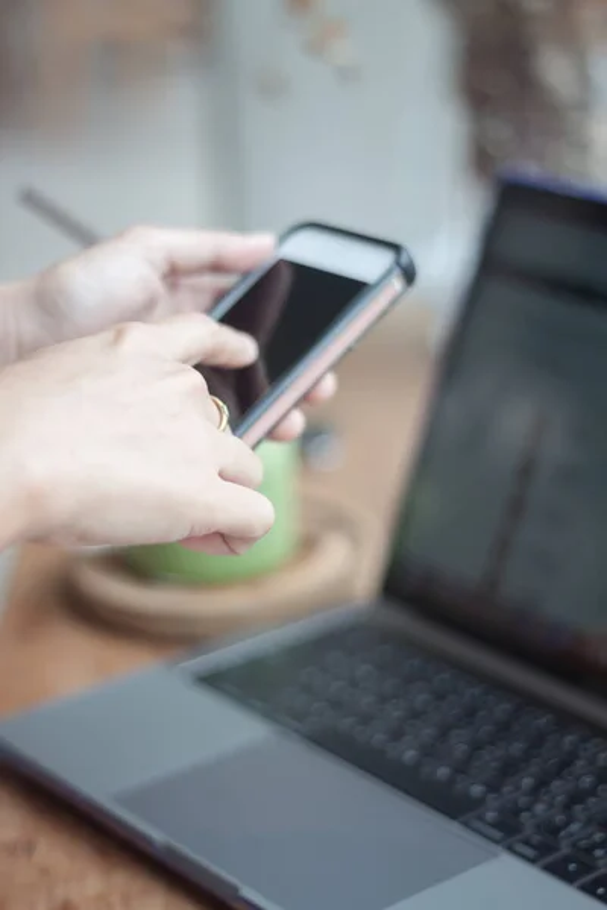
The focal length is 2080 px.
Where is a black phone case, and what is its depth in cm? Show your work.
Pixel: (334, 329)
Edge pixels: (232, 431), (381, 240)
Size in the image = √((381 - 232)² + (431 - 240)²) = 242 px
Real size ≈ 10.2 cm
Distance = focal length × real size / size in the image = 2080 × 10.2 / 242 = 87.7 cm
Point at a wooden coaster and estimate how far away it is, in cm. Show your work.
Pixel: (246, 599)
Edge pixels: (82, 611), (374, 554)
Size in the image = √((374 - 82)² + (611 - 554)²) = 298 px
Real size ≈ 14.6 cm
Distance = focal length × real size / size in the image = 2080 × 14.6 / 298 = 101.9 cm
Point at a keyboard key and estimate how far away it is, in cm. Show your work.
Pixel: (493, 825)
Edge pixels: (466, 819), (519, 831)
Size in the image = √((519 - 466)² + (831 - 819)²) = 54 px
Real size ≈ 2.1 cm
Distance = focal length × real size / size in the image = 2080 × 2.1 / 54 = 80.9 cm
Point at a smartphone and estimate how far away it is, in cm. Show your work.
Pixel: (304, 319)
Edge pixels: (229, 413), (371, 237)
Size in the image = √((371 - 229)² + (413 - 237)²) = 226 px
Real size ≈ 9.5 cm
Distance = focal length × real size / size in the image = 2080 × 9.5 / 226 = 87.4 cm
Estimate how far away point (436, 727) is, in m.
0.882
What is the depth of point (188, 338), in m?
0.818
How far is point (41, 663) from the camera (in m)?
0.988
